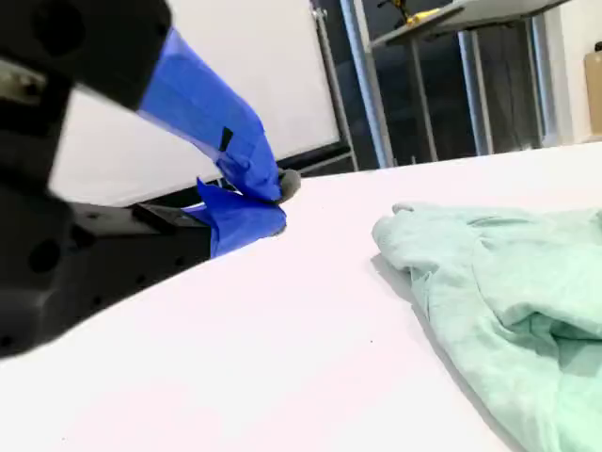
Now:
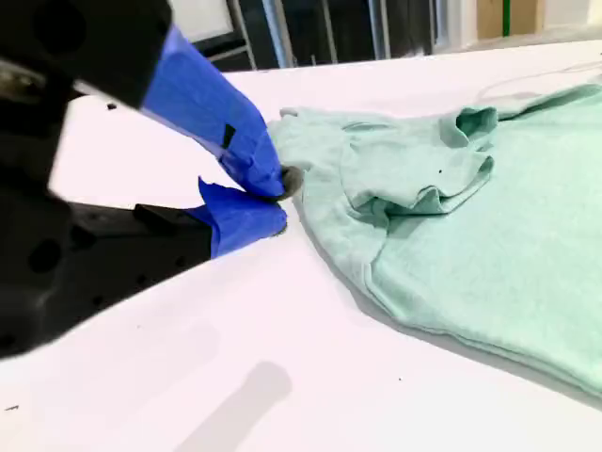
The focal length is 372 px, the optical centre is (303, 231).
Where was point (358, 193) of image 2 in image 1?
[511, 306]
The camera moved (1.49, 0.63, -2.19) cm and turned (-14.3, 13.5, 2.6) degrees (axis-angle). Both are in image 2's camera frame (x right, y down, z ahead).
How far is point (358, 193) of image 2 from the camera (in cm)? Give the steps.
Match in image 1: (511, 306)
Lens distortion: small
With the camera's turn undone = (511, 306) rotated by (14.3, -13.5, -2.6) degrees = (406, 203)
Parallax in x = 406 - 358 = 48 px
Pixels from centre = 406 - 303 = 103 px
Depth = (focal length · move right - pixels from centre · move ahead) / parallax = (372 · 1.49 - 103 · (-2.19)) / 48 = (554.28 - (-225.57)) / 48 = 779.85 / 48 = 16.2 cm
